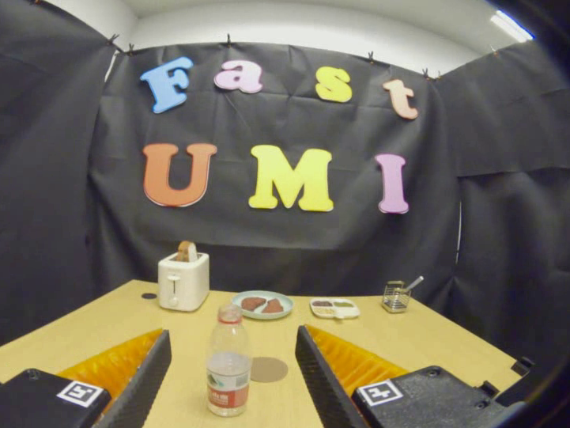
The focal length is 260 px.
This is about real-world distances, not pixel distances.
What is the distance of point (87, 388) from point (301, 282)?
100.9 centimetres

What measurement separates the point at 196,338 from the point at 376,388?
0.56 m

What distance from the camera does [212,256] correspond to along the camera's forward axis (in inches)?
37.14

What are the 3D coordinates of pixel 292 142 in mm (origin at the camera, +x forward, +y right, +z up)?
(1076, 43, 348)

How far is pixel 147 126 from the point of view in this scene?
0.98 m

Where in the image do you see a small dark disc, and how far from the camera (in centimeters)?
(149, 295), 69.5 centimeters

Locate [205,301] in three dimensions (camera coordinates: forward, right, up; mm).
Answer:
(738, -239, -312)

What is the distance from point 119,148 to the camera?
0.92 metres

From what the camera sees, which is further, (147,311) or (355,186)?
(355,186)

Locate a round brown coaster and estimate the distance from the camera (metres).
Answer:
(269, 369), 0.438 metres

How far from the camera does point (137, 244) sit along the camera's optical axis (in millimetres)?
885

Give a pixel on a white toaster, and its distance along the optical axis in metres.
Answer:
(183,280), 0.647 metres

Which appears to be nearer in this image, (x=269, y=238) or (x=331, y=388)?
(x=331, y=388)

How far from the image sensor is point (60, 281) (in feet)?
2.27

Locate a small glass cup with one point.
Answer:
(394, 297)

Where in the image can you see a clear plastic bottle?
(227, 364)

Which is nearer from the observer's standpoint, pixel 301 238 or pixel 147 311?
pixel 147 311

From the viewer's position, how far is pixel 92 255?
0.86 meters

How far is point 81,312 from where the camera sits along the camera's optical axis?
18.41 inches

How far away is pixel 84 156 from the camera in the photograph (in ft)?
2.80

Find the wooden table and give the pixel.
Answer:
(272, 427)

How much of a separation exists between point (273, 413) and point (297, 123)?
3.756ft

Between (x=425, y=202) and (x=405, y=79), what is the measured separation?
834mm
